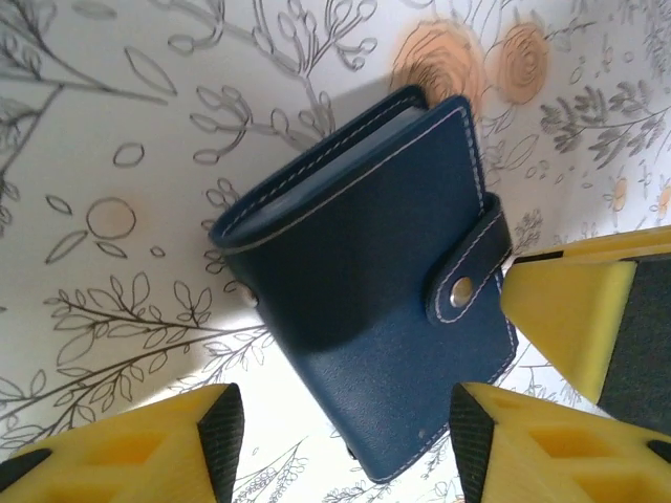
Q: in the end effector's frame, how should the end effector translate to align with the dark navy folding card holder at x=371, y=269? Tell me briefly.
Correction is 0.6 centimetres right and 2.2 centimetres up.
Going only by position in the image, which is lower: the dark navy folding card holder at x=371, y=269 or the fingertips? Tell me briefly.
In the image, the fingertips appear lower than the dark navy folding card holder at x=371, y=269.
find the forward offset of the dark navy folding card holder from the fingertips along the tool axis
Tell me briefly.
2.2 centimetres more.
